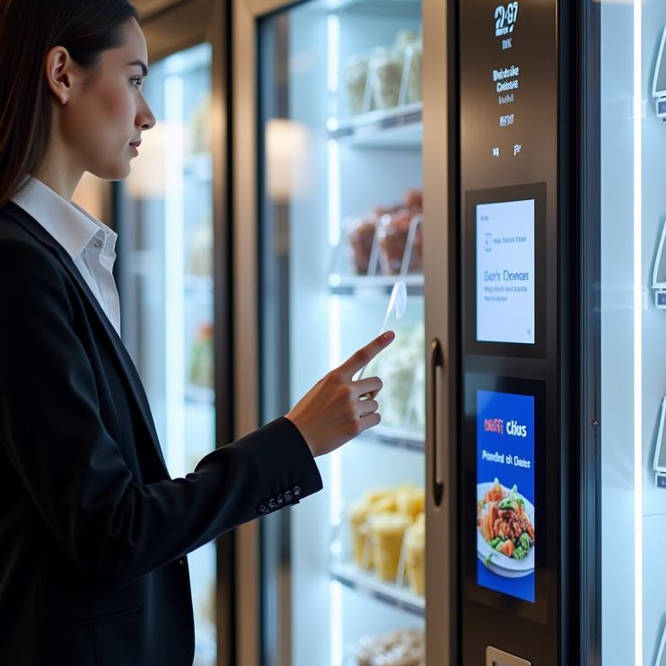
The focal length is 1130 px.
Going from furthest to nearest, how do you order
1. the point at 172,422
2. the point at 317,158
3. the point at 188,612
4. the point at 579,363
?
the point at 172,422, the point at 317,158, the point at 579,363, the point at 188,612

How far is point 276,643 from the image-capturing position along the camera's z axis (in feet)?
9.29

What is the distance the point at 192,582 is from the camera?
12.1ft

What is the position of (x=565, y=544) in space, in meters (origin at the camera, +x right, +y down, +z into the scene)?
(0.37, 0.33, 1.81)

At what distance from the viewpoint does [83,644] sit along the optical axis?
1.34 m

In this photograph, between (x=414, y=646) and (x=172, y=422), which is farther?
(x=172, y=422)

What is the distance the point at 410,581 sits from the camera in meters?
2.74

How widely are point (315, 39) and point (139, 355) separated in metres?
1.34

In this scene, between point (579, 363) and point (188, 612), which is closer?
point (188, 612)

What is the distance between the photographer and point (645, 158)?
1827mm

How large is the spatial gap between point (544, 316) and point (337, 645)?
4.60ft

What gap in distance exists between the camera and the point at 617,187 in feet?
5.96

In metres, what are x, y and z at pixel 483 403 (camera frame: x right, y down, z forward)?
(0.26, 0.12, 1.99)

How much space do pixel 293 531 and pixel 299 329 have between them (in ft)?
1.67

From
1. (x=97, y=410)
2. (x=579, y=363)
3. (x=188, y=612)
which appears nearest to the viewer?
(x=97, y=410)

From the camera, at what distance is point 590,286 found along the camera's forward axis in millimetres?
1803

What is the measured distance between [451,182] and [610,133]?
346mm

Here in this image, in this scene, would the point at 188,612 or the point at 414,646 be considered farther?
the point at 414,646

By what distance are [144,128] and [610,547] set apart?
974 millimetres

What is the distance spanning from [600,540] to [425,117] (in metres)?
0.83

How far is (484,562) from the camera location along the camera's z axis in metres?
1.99

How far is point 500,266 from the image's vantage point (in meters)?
1.94

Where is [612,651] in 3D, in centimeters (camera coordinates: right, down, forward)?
(44, 51, 182)
